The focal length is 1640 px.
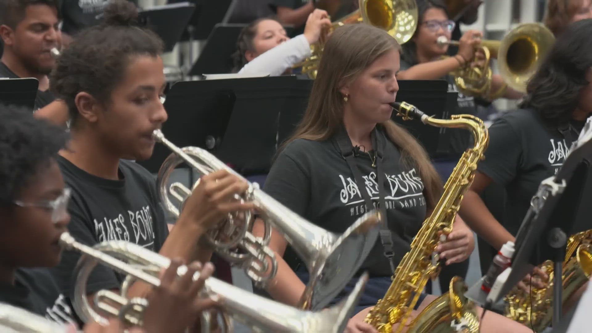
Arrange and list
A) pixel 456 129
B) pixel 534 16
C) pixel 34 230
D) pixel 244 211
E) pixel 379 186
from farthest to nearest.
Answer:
1. pixel 534 16
2. pixel 456 129
3. pixel 379 186
4. pixel 244 211
5. pixel 34 230

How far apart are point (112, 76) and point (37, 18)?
96.1 inches

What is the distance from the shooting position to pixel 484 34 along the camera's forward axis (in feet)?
54.5

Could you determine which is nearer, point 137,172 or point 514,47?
point 137,172

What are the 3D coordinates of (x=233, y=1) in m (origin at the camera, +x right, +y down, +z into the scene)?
(-0.45, -1.20, 11.87)

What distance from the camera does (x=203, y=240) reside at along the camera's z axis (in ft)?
13.8

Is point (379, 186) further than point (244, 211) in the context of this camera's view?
Yes

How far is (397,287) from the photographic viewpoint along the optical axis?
5.27 m

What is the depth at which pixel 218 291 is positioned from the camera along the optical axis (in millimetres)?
3271

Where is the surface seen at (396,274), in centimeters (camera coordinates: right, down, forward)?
(33, 35, 531)

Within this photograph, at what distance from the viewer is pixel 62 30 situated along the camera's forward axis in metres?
10.2

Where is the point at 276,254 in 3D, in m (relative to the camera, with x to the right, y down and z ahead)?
(-0.06, 0.27, 4.95)

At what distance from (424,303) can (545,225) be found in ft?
5.11

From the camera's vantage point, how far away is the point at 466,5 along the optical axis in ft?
34.7

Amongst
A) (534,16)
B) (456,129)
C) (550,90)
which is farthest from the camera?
(534,16)

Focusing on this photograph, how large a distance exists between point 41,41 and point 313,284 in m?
3.04

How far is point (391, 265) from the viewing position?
5238 millimetres

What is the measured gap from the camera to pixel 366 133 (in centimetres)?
556

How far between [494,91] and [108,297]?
6.08 meters

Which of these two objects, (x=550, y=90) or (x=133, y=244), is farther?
(x=550, y=90)

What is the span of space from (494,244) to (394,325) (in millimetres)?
1188

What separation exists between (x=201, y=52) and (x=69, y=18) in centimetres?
82

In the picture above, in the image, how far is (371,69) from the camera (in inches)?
213
